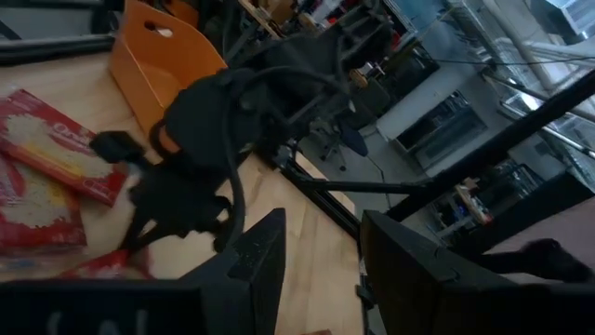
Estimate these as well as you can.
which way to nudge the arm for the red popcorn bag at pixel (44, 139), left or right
left
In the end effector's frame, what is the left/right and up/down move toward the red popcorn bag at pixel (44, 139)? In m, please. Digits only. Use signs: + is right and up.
-0.310, -0.029
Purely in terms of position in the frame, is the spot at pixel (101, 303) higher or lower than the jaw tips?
lower
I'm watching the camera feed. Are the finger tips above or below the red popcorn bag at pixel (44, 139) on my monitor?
below
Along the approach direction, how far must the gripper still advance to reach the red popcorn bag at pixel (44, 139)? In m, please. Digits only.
0.242
